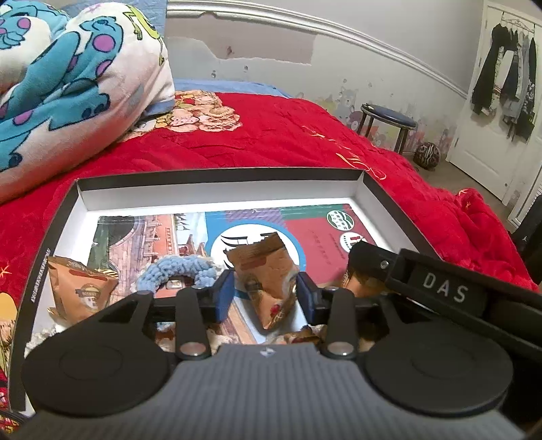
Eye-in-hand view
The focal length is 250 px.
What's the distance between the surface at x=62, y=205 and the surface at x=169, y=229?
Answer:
108 mm.
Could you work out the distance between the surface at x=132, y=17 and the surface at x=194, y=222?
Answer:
373 mm.
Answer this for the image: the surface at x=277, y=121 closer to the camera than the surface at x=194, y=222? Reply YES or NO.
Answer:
NO.
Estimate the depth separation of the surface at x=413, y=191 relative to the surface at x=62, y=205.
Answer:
174 mm.
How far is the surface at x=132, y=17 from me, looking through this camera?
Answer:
276 mm.
